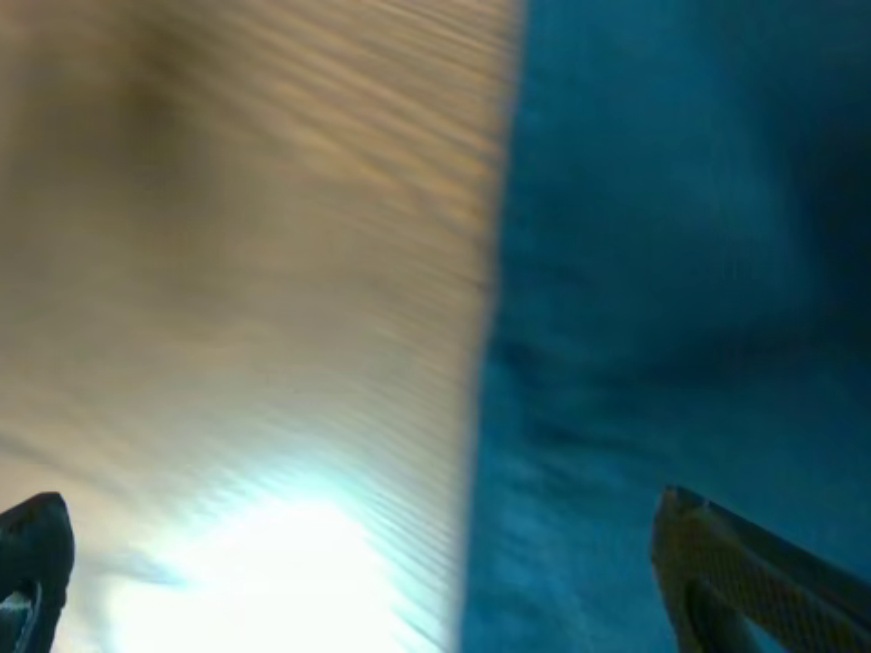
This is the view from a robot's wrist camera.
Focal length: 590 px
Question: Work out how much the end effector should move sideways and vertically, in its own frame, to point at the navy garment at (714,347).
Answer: right 5.4 in, down 1.2 in

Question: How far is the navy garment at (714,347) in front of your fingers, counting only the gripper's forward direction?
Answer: 5.2 in

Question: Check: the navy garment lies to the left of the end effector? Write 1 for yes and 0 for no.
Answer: 0

